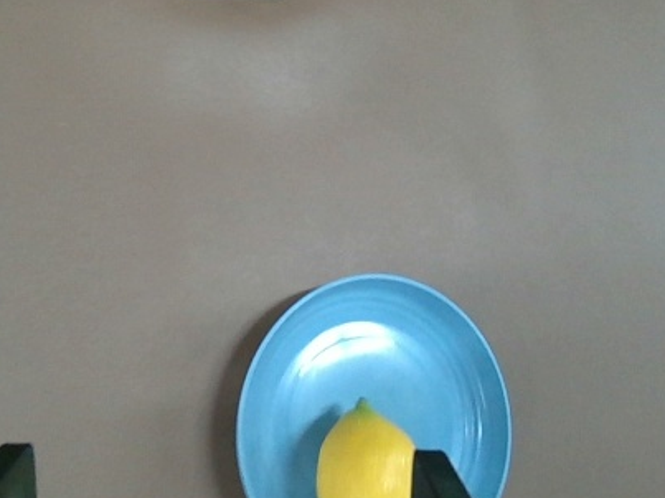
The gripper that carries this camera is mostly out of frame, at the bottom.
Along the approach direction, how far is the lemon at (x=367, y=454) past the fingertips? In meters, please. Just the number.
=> 0.188
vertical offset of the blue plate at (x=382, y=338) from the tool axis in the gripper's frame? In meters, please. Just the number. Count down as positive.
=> 0.030
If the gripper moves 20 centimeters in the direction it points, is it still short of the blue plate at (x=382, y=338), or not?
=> Yes.
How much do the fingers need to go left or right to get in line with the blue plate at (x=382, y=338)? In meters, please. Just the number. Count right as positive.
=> 0.090
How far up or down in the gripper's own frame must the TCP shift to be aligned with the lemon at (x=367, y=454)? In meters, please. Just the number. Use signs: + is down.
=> 0.076
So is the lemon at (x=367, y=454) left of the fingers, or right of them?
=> right
